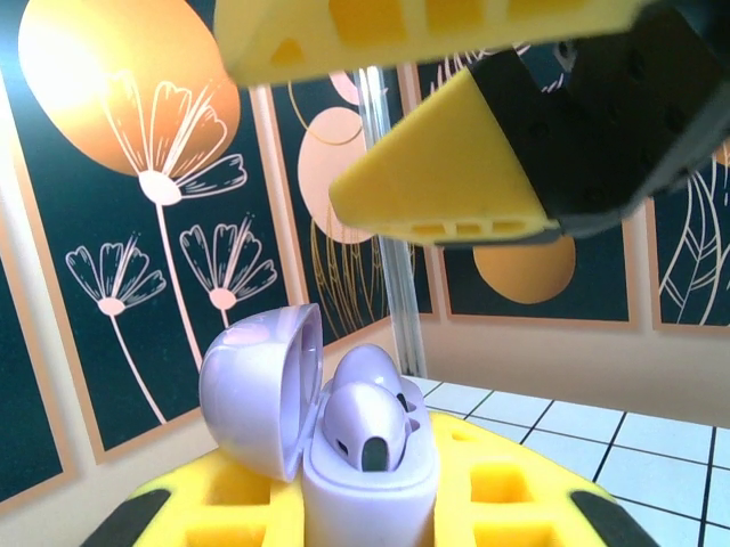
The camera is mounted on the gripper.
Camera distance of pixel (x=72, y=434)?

It's roughly 50.0 cm from the lens.

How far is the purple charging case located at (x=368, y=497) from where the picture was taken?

Looks like 5.9 cm.

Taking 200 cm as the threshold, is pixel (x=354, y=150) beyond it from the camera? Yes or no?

No.

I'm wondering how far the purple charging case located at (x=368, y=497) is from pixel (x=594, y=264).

Best guess: 73.0 cm.

